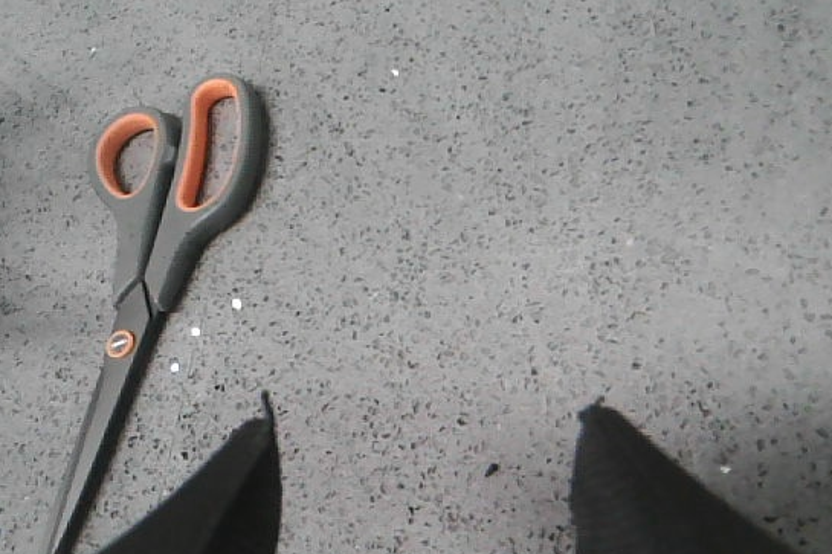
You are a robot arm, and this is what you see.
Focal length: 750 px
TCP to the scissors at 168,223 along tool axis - 17.8 centimeters
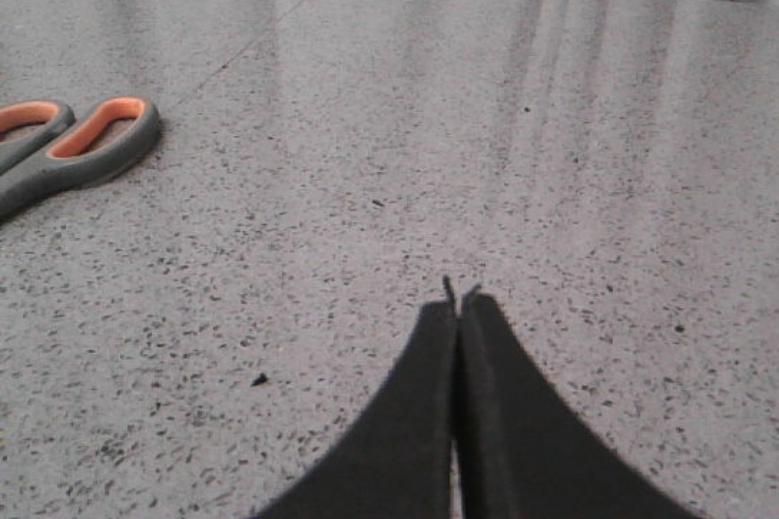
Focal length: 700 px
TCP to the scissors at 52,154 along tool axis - 18.1 centimeters
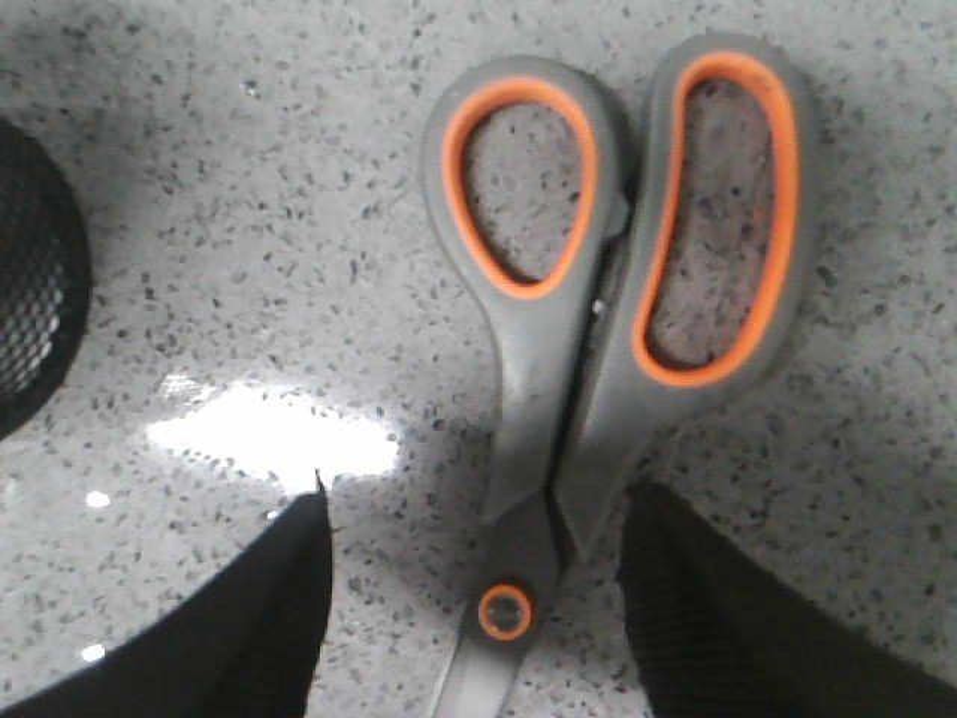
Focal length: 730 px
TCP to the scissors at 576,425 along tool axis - 3.1 centimeters
